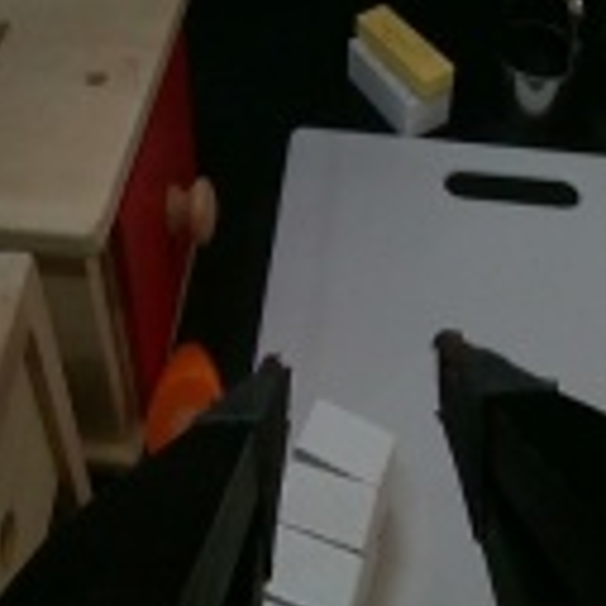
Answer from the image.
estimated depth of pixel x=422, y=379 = 35.3 cm
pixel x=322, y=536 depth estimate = 26.1 cm
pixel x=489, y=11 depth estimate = 53.6 cm
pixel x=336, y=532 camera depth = 26.1 cm
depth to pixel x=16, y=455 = 21.8 cm
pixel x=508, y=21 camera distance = 48.8 cm
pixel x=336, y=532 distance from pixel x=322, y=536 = 0.5 cm
